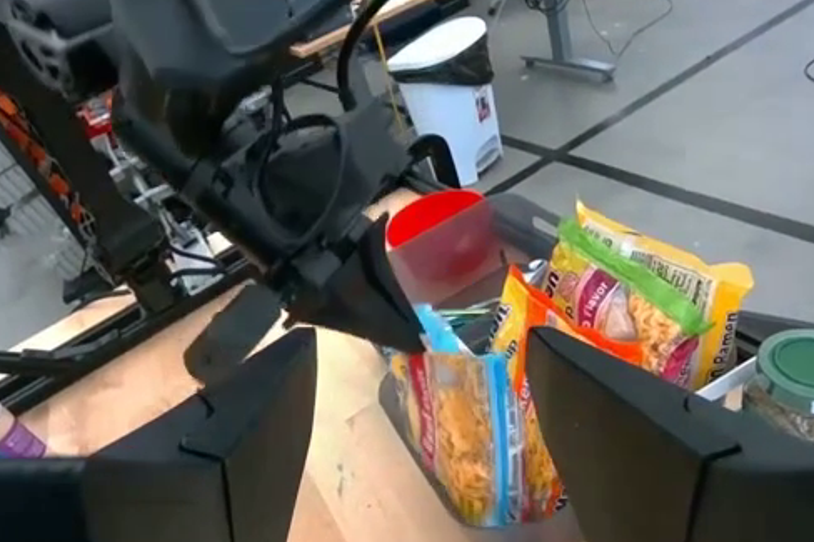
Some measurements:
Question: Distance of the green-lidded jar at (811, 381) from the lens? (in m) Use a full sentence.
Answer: In this image, the depth of the green-lidded jar at (811, 381) is roughly 0.251m.

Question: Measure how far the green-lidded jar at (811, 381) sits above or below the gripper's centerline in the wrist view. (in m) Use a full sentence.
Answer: Viewed through the wrist-mounted camera, the green-lidded jar at (811, 381) is displaced vertically from the gripper's boresight by 0.087m down.

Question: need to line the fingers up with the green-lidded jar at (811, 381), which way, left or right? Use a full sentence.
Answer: Aligning the TCP with the green-lidded jar at (811, 381) requires a shift to the right.

